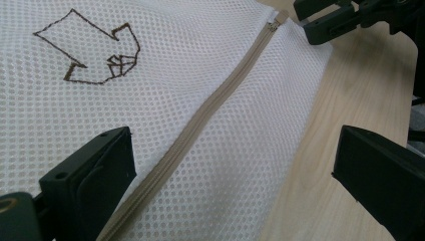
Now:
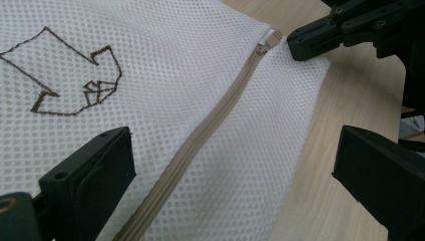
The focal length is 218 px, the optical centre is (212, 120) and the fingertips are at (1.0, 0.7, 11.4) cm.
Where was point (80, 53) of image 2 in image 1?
[103, 30]
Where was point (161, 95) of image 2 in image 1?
[177, 68]
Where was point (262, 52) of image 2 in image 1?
[274, 28]
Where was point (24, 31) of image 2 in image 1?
[54, 13]
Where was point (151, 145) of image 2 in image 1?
[170, 110]
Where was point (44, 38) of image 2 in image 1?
[72, 18]
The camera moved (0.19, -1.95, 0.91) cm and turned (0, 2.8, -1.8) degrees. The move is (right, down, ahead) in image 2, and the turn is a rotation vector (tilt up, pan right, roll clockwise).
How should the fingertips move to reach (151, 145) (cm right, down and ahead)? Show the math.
In image 1: (170, 110)
Lens distortion: small
Without the rotation = (170, 110) rotated by (0, -2.8, 1.8) degrees = (159, 108)
Disparity in y = 108 - 145 = -37 px
Pixels from centre = 108 - 120 = -12 px
Depth = (focal length × move down - pixels from centre × move ahead) / disparity = (218 × (-1.95) - (-12) × 0.91) / (-37) = (-425.1 - (-10.92)) / (-37) = -414.18 / (-37) = 11.2 cm
Right of the camera = (x - centre x) × depth / focal length = (151 - 212) × 11.2 / 218 = -3.1 cm
Down from the camera = (y - centre y) × depth / focal length = (145 - 120) × 11.2 / 218 = 1.3 cm
Offset = (right, down, depth) - fingertips = (-3.1, 1.3, 11.2) - (1.0, 0.7, 11.4) = (-4.1, 0.6, -0.2) cm
Would the fingertips close on that exact spot? maybe
